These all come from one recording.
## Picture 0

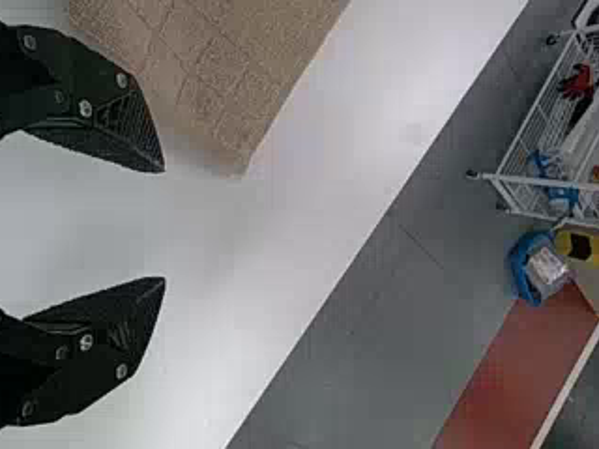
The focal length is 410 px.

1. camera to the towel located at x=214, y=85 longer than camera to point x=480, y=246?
No
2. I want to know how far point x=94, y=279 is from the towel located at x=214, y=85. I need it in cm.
13.8 centimetres
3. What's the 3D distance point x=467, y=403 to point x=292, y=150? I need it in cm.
196.1 centimetres
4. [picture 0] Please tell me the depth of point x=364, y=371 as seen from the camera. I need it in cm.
148.9 centimetres
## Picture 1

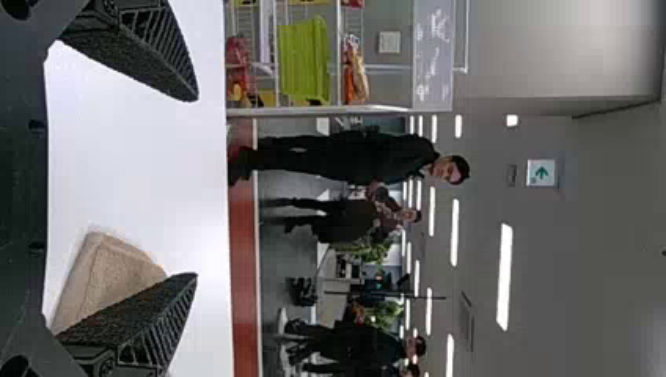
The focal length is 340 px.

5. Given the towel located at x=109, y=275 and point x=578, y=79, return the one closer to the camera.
The towel located at x=109, y=275
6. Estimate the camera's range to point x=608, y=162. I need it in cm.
237.3 centimetres
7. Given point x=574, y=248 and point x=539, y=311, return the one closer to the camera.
Point x=574, y=248
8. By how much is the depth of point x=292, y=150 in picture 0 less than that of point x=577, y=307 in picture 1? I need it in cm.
244.3 centimetres
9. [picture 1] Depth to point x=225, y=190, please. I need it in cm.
59.2 centimetres
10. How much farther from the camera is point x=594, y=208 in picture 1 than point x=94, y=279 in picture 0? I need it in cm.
227.8 centimetres
